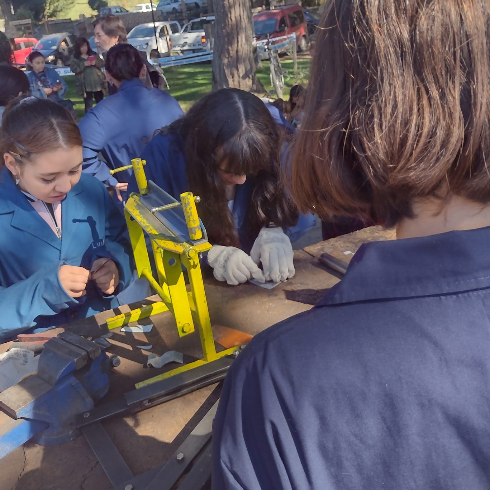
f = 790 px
the white work glove at [233, 265] how wide
Reply in plain English.
=> roughly 0.12 meters
What's your best estimate of how long the yellow metal bending machine at [169, 262] is? Reply in plain English.
=> 0.61 meters end to end.
length the metal pipe at [191, 214] please
Reply in plain English.
=> I'd put the metal pipe at [191, 214] at 0.13 meters.
Quick one: is the metal pipe at [191, 214] under 0.02 meters wide? Answer yes or no.
=> No
